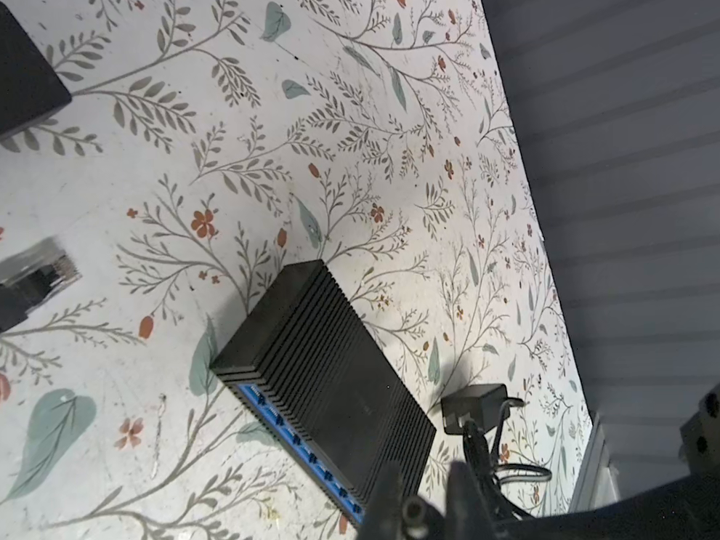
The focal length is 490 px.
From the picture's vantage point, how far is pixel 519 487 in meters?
0.469

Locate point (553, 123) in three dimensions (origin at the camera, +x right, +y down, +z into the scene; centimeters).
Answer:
(26.1, -18.3, 61.0)

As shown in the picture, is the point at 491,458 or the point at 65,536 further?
the point at 491,458

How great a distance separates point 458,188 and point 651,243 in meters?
0.309

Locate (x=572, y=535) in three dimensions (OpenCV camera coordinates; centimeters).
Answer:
(6.4, 7.3, 14.8)

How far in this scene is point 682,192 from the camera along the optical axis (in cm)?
54.6

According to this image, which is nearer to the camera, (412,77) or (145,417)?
(145,417)

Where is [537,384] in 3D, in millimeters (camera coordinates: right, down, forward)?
(198, 116, 535)

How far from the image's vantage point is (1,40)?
16.6cm

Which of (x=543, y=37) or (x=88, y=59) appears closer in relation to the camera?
(x=88, y=59)

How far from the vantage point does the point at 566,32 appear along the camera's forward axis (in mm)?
567

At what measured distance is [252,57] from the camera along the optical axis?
279 mm

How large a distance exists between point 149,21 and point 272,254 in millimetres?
121

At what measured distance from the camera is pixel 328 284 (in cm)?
26.6

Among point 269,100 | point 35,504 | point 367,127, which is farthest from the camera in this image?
point 367,127

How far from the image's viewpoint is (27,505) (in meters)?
0.185

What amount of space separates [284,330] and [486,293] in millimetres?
281

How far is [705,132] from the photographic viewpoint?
512 millimetres

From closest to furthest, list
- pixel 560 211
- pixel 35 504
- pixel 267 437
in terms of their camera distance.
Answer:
1. pixel 35 504
2. pixel 267 437
3. pixel 560 211

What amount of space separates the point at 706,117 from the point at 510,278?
0.295 m

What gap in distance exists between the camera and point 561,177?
625 mm

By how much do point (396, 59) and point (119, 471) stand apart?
0.328 meters
